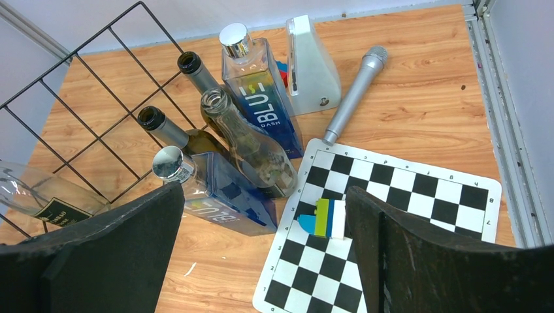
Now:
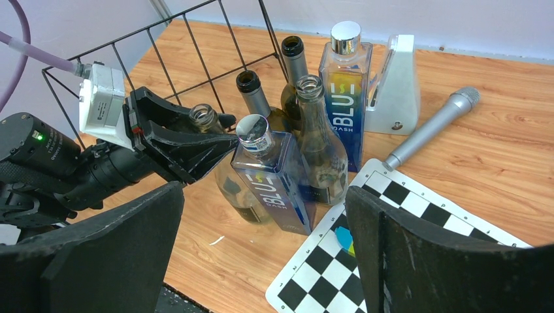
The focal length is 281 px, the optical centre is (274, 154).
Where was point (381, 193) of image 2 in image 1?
[329, 169]
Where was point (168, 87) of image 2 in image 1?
[89, 132]
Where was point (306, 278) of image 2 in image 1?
[285, 273]
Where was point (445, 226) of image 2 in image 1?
[393, 182]
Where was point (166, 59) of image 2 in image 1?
[80, 101]
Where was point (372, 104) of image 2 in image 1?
[295, 88]
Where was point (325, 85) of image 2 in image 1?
[234, 90]
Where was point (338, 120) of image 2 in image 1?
[262, 117]
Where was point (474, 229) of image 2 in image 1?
[417, 174]
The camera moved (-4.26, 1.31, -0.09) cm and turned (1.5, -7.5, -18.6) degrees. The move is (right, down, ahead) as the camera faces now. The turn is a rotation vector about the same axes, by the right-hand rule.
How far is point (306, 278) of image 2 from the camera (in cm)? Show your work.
Match in image 1: (285, 273)
Lens distortion: small
With the camera's turn undone = (285, 273) rotated by (-1.5, 7.5, 18.6) degrees = (281, 285)
Disparity in x = 281 - 306 = -25 px
Pixels from centre = 281 - 274 = 7 px
Depth = (focal length * move right - pixels from centre * move ahead) / disparity = (281 * (-4.26) - 7 * (-0.09)) / (-25) = (-1197.06 - (-0.63)) / (-25) = -1196.43 / (-25) = 47.9 cm
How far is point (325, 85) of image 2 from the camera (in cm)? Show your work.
Match in image 1: (234, 90)
Lens distortion: small
With the camera's turn undone = (234, 90) rotated by (-1.5, 7.5, 18.6) degrees = (292, 94)
Disparity in x = 292 - 325 = -33 px
Pixels from centre = 292 - 274 = 18 px
Depth = (focal length * move right - pixels from centre * move ahead) / disparity = (281 * (-4.26) - 18 * (-0.09)) / (-33) = (-1197.06 - (-1.62)) / (-33) = -1195.44 / (-33) = 36.2 cm
